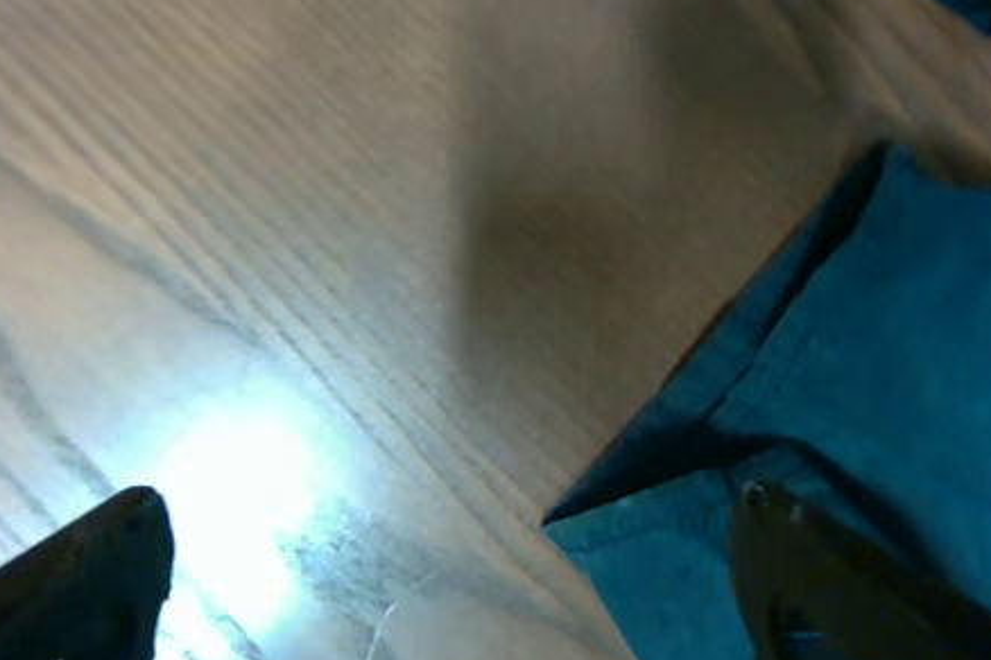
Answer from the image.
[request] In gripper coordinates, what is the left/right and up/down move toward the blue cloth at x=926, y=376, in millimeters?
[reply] Right by 156 millimeters / down by 65 millimeters.
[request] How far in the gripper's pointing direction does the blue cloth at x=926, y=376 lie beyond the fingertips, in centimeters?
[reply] 12.7 centimeters.
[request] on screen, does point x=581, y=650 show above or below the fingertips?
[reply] Below.
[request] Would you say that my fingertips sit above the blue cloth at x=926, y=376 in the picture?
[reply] No.
